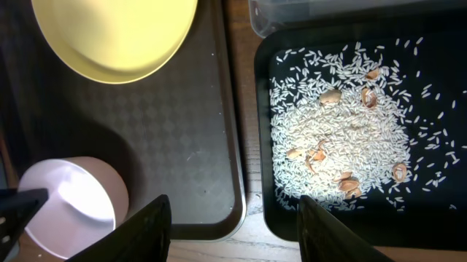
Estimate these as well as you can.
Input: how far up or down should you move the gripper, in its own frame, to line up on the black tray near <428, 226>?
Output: down 10.6 cm
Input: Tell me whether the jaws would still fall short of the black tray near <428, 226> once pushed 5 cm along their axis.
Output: yep
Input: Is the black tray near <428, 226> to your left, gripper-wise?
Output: nope
